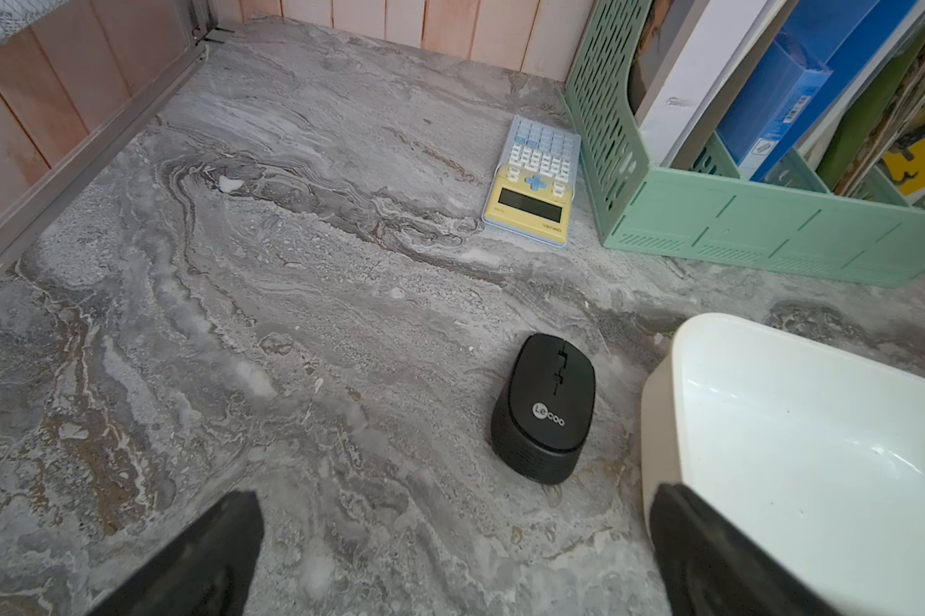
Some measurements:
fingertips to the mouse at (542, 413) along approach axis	12.4 centimeters
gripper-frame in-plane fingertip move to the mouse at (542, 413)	Right: 5.2 centimeters and down: 9.9 centimeters
